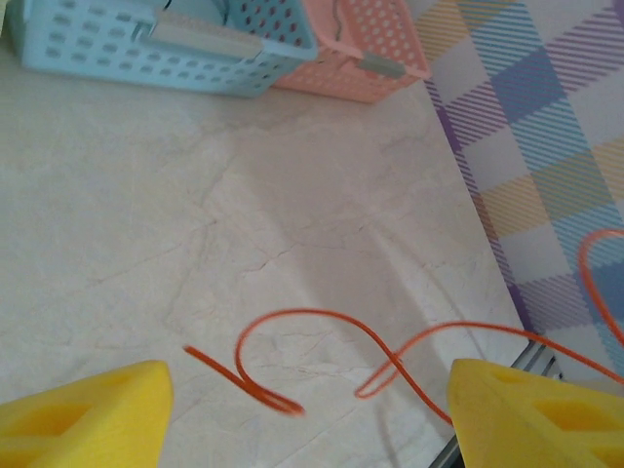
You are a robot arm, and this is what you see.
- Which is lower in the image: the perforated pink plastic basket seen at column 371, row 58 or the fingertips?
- The fingertips
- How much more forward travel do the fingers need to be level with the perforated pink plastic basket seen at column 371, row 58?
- 347 mm
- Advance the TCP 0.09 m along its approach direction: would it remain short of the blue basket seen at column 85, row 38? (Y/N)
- Y
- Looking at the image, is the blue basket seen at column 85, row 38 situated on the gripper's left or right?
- Left
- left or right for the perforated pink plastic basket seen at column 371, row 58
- Right
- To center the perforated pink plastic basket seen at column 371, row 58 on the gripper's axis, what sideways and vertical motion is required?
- 65 mm right, then 65 mm up
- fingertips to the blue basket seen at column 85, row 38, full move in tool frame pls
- 135 mm left, then 79 mm up, then 192 mm forward
